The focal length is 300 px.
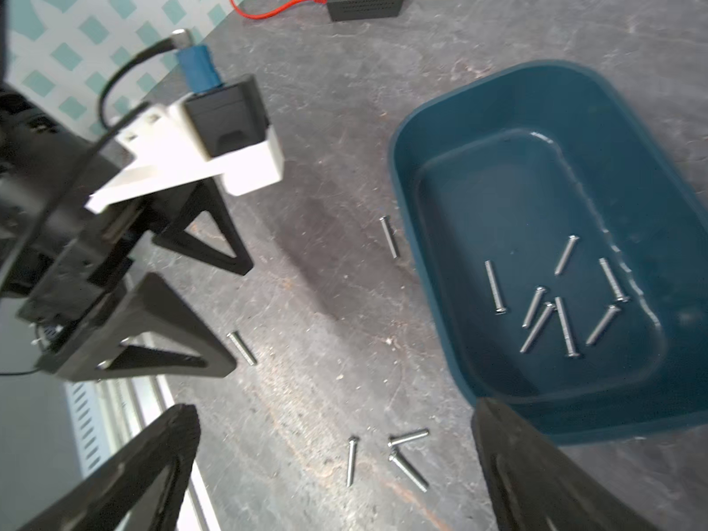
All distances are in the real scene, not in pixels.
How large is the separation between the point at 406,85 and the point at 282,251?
238mm

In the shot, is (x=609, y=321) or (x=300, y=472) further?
(x=300, y=472)

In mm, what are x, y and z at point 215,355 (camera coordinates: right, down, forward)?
(-80, 48, 167)

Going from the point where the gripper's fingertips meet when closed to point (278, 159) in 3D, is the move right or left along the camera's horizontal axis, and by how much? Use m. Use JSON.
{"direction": "left", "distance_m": 0.035}

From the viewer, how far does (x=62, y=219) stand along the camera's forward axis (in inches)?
5.23

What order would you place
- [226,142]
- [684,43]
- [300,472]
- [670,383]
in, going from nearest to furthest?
[226,142] → [670,383] → [300,472] → [684,43]

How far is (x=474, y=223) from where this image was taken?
0.286 meters

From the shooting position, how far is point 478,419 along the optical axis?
9.4 cm

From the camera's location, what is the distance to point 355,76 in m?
0.382

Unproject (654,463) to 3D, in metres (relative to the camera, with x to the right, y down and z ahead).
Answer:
(0.198, 0.122, 0.214)

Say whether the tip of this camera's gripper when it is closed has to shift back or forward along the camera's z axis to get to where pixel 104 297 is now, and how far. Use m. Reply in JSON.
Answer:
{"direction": "forward", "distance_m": 0.040}

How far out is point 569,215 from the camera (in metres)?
0.267

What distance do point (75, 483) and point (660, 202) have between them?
0.583 m

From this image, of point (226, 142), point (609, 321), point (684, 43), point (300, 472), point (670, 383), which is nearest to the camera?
point (226, 142)

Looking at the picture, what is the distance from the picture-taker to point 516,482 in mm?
83

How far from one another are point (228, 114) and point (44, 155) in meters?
0.091

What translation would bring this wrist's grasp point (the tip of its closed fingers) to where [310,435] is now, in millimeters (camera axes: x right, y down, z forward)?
(-34, 95, 174)

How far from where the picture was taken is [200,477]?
0.928 ft

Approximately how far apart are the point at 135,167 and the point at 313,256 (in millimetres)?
194

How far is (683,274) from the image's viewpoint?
0.207 metres

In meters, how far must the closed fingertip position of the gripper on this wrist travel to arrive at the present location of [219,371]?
0.111

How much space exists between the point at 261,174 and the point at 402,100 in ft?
0.877

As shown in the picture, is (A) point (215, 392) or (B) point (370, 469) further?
(A) point (215, 392)

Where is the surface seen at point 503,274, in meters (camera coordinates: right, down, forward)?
(0.129, 0.007, 0.267)

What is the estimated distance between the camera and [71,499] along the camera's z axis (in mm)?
59

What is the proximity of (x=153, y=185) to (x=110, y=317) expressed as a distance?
61 millimetres

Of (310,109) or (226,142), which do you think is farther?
(310,109)
